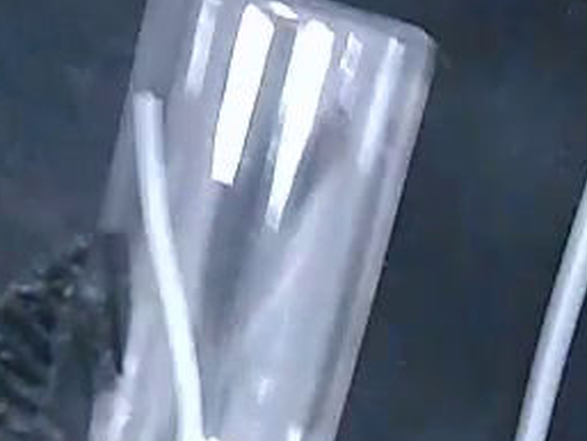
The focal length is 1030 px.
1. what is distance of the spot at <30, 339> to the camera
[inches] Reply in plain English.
Its depth is about 4.3 inches.
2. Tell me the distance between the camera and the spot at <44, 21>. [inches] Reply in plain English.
6.8 inches.
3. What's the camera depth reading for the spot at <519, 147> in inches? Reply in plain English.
Somewhere near 7.3 inches.
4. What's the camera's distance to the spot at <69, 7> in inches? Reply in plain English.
Its depth is about 6.8 inches.
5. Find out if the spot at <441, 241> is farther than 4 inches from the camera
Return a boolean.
true
